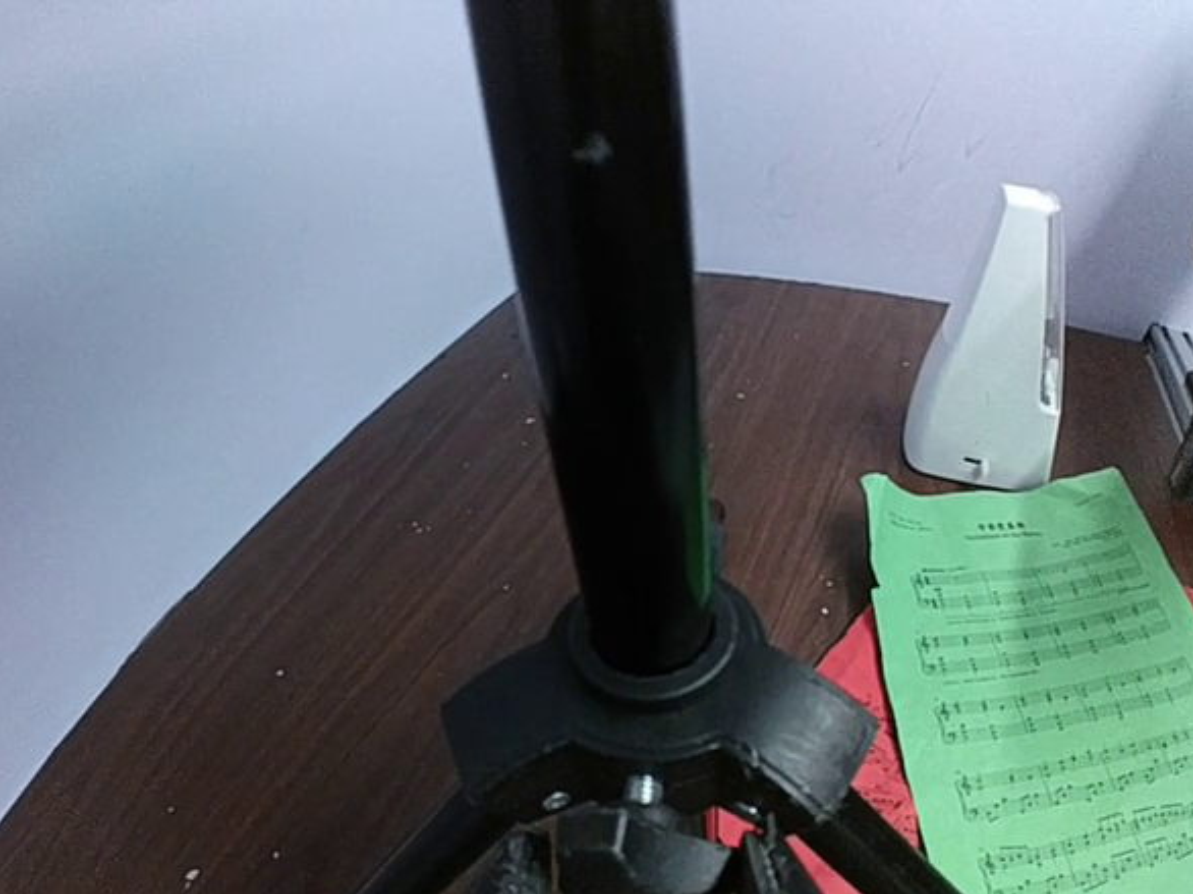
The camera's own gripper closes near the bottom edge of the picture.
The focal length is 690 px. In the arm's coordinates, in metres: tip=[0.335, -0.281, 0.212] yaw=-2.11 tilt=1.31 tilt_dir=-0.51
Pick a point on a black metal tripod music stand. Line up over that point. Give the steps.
Black metal tripod music stand: at (654, 711)
Going straight down, the gripper lands at: (642, 858)
Offset right in the image ~ 0.004 m
Offset up in the image ~ 0.016 m
Image right, in the arm's axes = (cos(yaw), sin(yaw)) = (cos(-2.11), sin(-2.11)) = (-0.513, -0.858)
Image up, in the arm's axes = (-sin(yaw), cos(yaw)) = (0.858, -0.513)
Move = offset right * image right + offset up * image up = 0.004 * (-0.513, -0.858) + 0.016 * (0.858, -0.513) = (0.012, -0.012) m
Target = tip + move = (0.335, -0.281) + (0.012, -0.012) = (0.347, -0.293) m
Length of the move = sqrt(0.012**2 + (-0.012)**2) = 0.017 m
Lined up before the move (within 0.02 m)? 0.017 < 0.02, so yes
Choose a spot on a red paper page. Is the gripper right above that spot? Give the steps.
Red paper page: at (849, 662)
Going straight down, the gripper lands at: (642, 858)
Offset right in the image ~ 0.086 m
Offset up in the image ~ 0.175 m
Image right, in the arm's axes = (cos(yaw), sin(yaw)) = (cos(-2.11), sin(-2.11)) = (-0.513, -0.858)
Image up, in the arm's axes = (-sin(yaw), cos(yaw)) = (0.858, -0.513)
Move = offset right * image right + offset up * image up = 0.086 * (-0.513, -0.858) + 0.175 * (0.858, -0.513) = (0.106, -0.164) m
Target = tip + move = (0.335, -0.281) + (0.106, -0.164) = (0.441, -0.445) m
Length of the move = sqrt(0.106**2 + (-0.164)**2) = 0.195 m
Lined up (within 0.02 m)? 0.195 >= 0.02, so no
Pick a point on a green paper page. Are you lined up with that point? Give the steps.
Green paper page: at (1090, 778)
Going straight down, the gripper lands at: (642, 858)
Offset right in the image ~ 0.199 m
Offset up in the image ~ 0.086 m
Image right, in the arm's axes = (cos(yaw), sin(yaw)) = (cos(-2.11), sin(-2.11)) = (-0.513, -0.858)
Image up, in the arm's axes = (-sin(yaw), cos(yaw)) = (0.858, -0.513)
Move = offset right * image right + offset up * image up = 0.199 * (-0.513, -0.858) + 0.086 * (0.858, -0.513) = (-0.028, -0.215) m
Target = tip + move = (0.335, -0.281) + (-0.028, -0.215) = (0.307, -0.496) m
Length of the move = sqrt((-0.028)**2 + (-0.215)**2) = 0.217 m
Lined up (within 0.02 m)? 0.217 >= 0.02, so no
